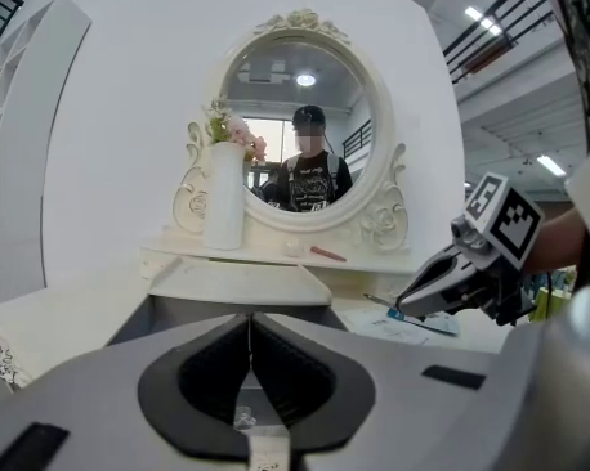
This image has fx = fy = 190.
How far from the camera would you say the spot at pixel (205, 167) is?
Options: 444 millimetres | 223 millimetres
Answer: 444 millimetres
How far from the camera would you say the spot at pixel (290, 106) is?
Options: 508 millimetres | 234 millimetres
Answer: 508 millimetres
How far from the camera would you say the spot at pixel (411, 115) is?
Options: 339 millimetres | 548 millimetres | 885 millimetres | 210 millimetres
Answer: 548 millimetres
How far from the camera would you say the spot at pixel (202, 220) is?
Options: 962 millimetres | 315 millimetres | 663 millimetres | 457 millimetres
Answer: 457 millimetres
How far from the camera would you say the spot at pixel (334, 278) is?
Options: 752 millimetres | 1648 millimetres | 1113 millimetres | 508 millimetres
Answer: 508 millimetres
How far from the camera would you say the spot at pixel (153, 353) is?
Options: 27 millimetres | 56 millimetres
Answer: 56 millimetres
